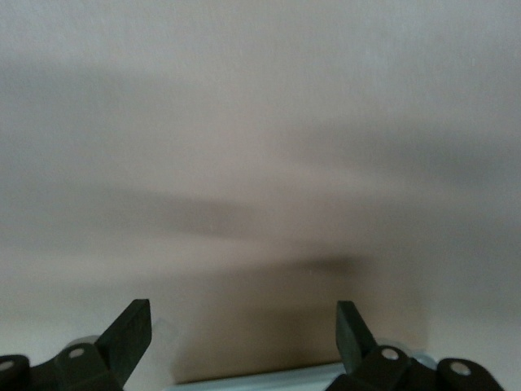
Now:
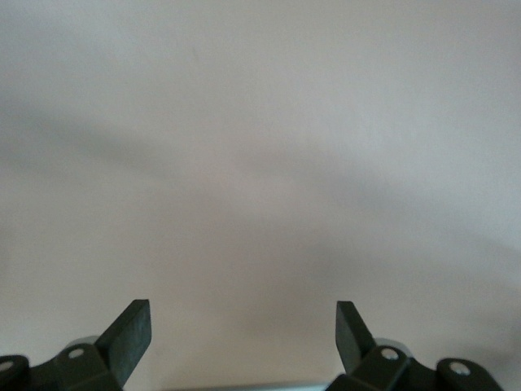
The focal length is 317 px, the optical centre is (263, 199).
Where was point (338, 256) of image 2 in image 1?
[399, 130]
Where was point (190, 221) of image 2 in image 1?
[130, 107]
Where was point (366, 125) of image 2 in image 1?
out of view
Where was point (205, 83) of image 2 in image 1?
out of view
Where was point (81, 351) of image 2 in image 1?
on the gripper
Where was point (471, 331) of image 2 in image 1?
out of view
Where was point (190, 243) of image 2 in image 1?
[143, 148]
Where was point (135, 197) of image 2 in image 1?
[33, 81]
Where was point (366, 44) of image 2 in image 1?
out of view
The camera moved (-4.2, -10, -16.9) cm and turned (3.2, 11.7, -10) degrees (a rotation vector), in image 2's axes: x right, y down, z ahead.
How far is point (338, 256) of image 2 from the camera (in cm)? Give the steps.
In image 1: (399, 130)
Lens distortion: small
With the camera's turn undone = (399, 130) rotated by (-3.2, -11.7, 10) degrees = (335, 170)
Shift in y = 170 - 256 = -86 px
Pixels from centre = 170 - 199 = -29 px
Depth = (focal length * move down - pixels from centre * move ahead) / shift = (317 * (-10) - (-29) * (-16.9)) / (-86) = (-3170 - 490.1) / (-86) = -3660.1 / (-86) = 42.6 cm
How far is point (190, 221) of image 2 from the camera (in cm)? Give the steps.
In image 1: (130, 107)
Lens distortion: small
With the camera's turn undone = (130, 107) rotated by (-3.2, -11.7, 10) degrees = (68, 87)
Shift in y = 87 - 221 = -134 px
Pixels from centre = 87 - 199 = -112 px
Depth = (focal length * move down - pixels from centre * move ahead) / shift = (317 * (-10) - (-112) * (-16.9)) / (-134) = (-3170 - 1892.8) / (-134) = -5062.8 / (-134) = 37.8 cm
